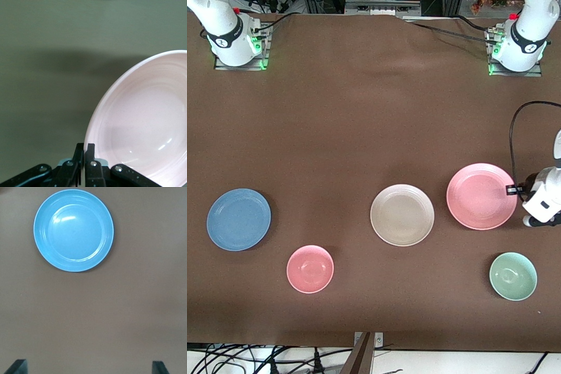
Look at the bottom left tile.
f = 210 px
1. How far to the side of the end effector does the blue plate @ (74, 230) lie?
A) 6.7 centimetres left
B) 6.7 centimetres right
A
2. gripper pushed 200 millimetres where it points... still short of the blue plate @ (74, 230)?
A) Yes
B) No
A
